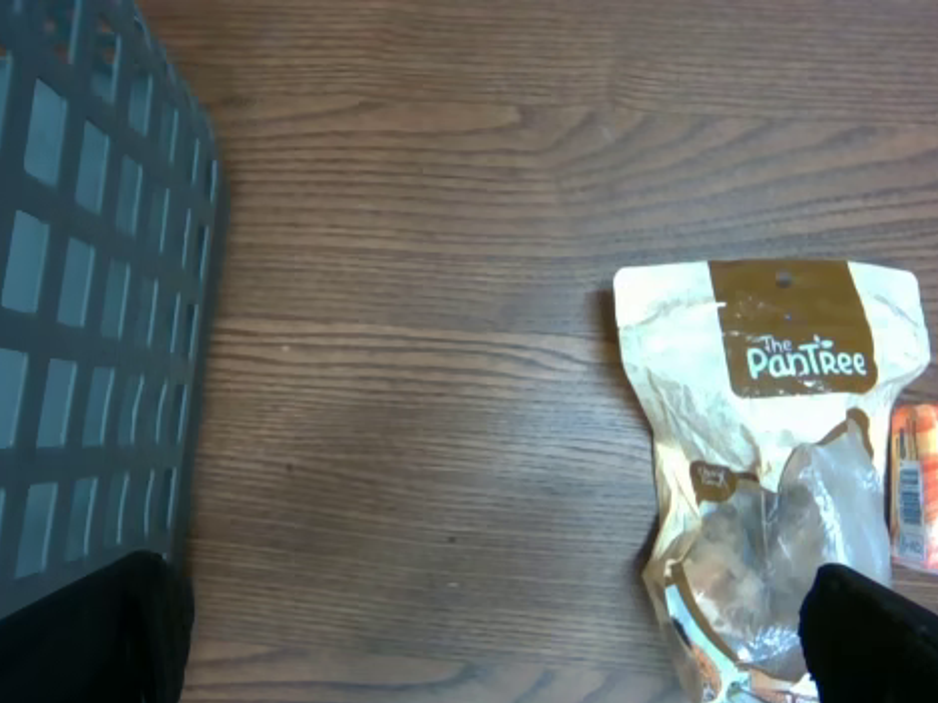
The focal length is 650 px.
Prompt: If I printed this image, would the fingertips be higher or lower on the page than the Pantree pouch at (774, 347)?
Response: The fingertips are lower in the image.

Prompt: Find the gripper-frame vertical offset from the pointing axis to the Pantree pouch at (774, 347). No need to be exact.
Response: Go 2 inches down.

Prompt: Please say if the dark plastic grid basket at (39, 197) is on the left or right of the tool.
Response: Should be left.

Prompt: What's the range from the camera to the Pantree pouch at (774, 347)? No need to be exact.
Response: It's roughly 11 inches from the lens.

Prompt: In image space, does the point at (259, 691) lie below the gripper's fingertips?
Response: Yes.

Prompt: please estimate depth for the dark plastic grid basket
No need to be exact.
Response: The depth is 7 inches.

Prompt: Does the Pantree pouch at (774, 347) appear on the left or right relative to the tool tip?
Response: Right, I think.

